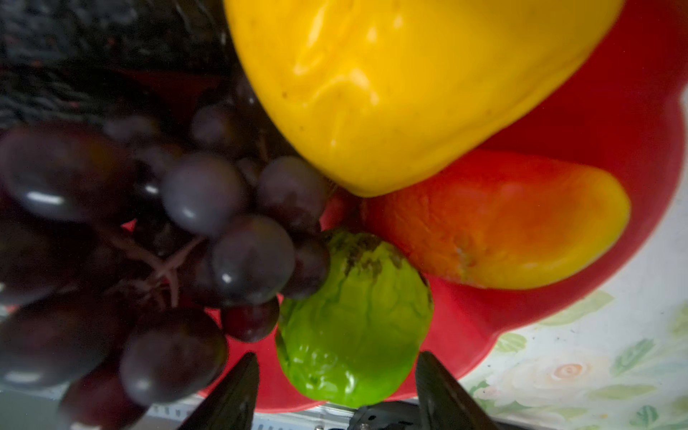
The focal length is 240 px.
the surface at 459,267 compared to the surface at 443,352, nearer ... the surface at 459,267
the surface at 531,277 vs the surface at 504,353 closest ... the surface at 531,277
the surface at 453,201 depth from viewpoint ... 0.078m
distance camera to the surface at 306,350 ... 0.081m
the surface at 108,108 camera depth ... 0.071m
